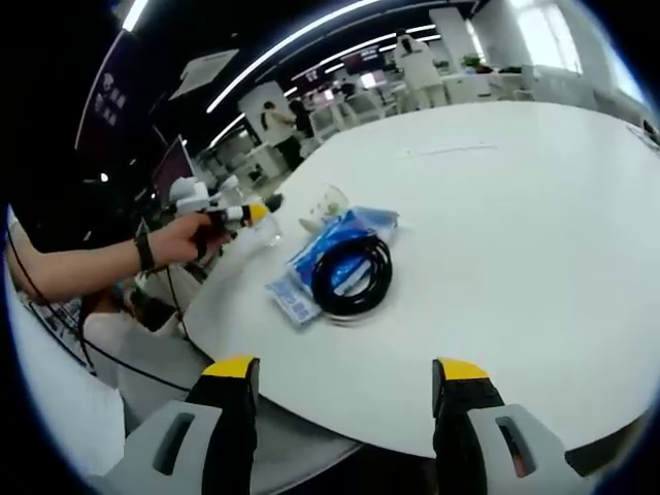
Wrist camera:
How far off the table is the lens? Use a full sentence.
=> The lens's height over the table is 21.3 cm.
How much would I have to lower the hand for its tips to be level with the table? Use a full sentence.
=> To bring its tips level with the table, the hand must descend 9.4 cm.
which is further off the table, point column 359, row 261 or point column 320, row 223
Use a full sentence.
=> The one that's higher is point column 320, row 223.
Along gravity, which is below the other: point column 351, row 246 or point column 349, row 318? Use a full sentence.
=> Of point column 351, row 246 and point column 349, row 318, point column 349, row 318 is lower.
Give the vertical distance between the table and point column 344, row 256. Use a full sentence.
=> Relative to the table, the height of point column 344, row 256 is 2.4 cm.
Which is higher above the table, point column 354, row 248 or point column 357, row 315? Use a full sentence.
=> Of point column 354, row 248 and point column 357, row 315, point column 354, row 248 is higher.
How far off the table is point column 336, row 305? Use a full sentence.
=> Relative to the table, the height of point column 336, row 305 is 1.7 cm.
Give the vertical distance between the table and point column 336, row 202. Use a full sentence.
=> Relative to the table, the height of point column 336, row 202 is 4.6 cm.
